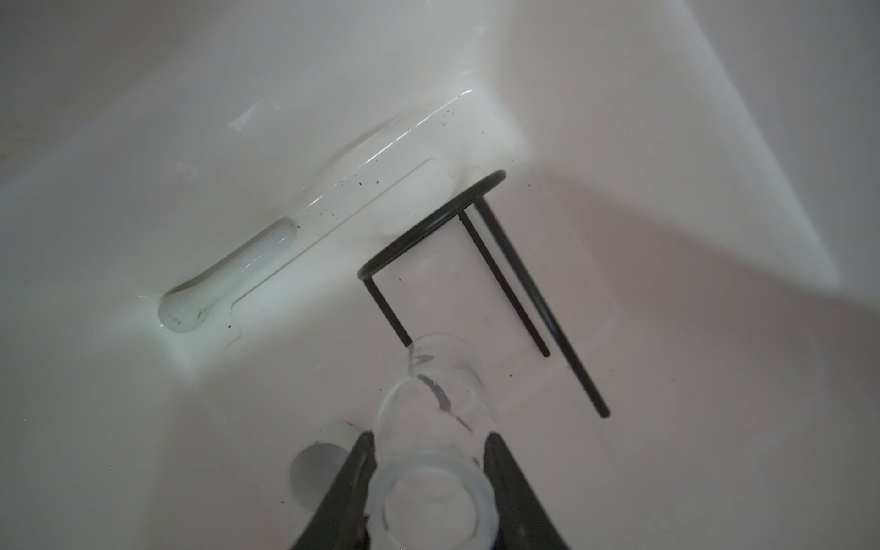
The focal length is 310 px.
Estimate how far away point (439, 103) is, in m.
0.202
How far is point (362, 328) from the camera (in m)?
0.214
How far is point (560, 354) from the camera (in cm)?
21.5
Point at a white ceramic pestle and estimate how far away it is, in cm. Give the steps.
Location: (223, 272)
Endpoints: (162, 323), (292, 240)
Size in the image = sqrt((292 - 162)^2 + (323 - 240)^2) = 154 px
Real size: about 9.6 cm
Depth = focal length * real size / size in the image = 310 * 9.6 / 154 = 19.3 cm
